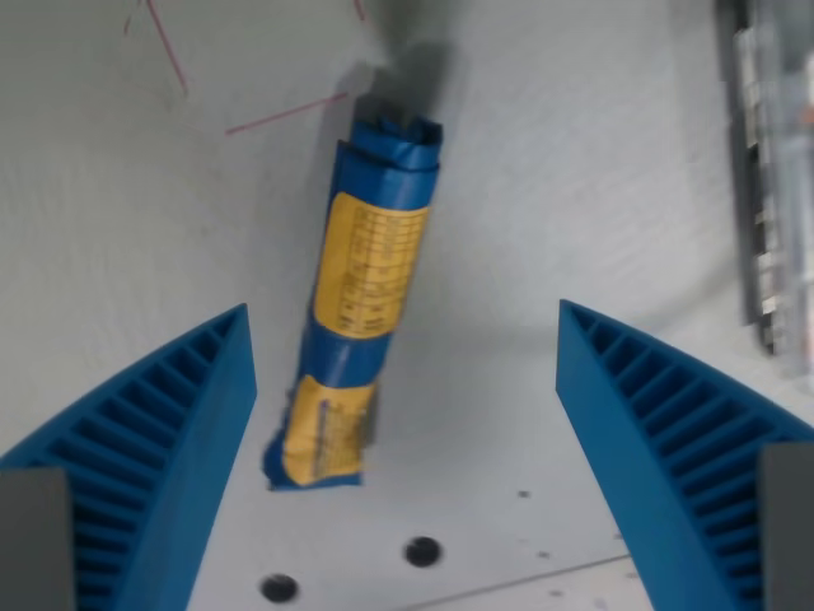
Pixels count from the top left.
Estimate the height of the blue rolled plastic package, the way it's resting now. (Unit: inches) 1.4
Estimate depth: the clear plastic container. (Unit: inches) 9.7
